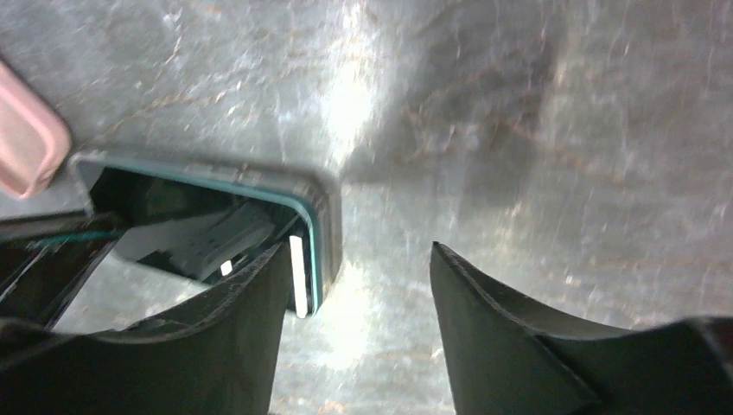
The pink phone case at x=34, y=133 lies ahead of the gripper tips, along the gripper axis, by 86 mm.
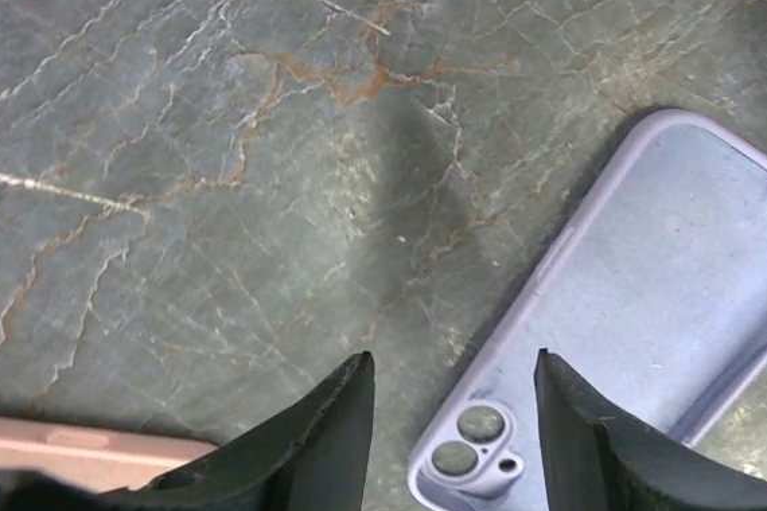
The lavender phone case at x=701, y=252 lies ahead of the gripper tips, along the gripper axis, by 41 mm.
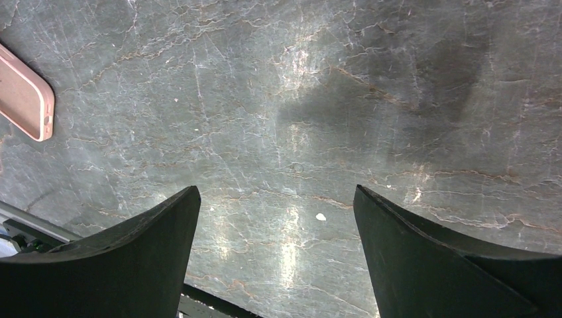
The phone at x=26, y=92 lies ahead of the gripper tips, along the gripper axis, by 148 mm.
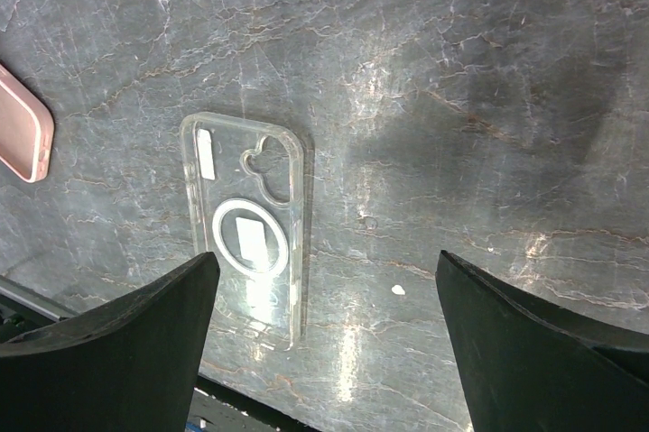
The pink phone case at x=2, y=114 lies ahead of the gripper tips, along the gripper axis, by 172 mm.
